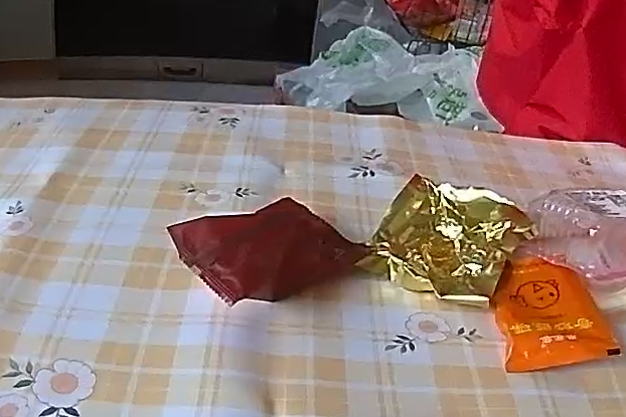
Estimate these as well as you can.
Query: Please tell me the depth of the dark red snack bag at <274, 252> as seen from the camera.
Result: Roughly 388 mm from the viewpoint.
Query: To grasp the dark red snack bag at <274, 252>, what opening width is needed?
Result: Probably around 59 mm.
